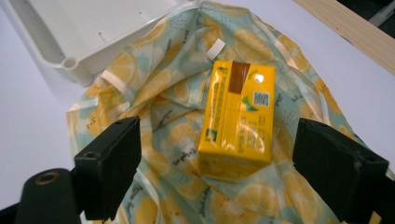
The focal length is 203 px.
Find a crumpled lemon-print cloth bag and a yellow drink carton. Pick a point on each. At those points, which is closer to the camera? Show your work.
Crumpled lemon-print cloth bag: pixel (172, 94), depth ≈ 22.0 cm
Yellow drink carton: pixel (238, 122), depth ≈ 11.6 cm
Comparison: 11.6 < 22.0
Closer to the camera: yellow drink carton
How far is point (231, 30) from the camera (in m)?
0.210
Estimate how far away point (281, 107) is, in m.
0.207
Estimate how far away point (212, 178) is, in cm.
19.0
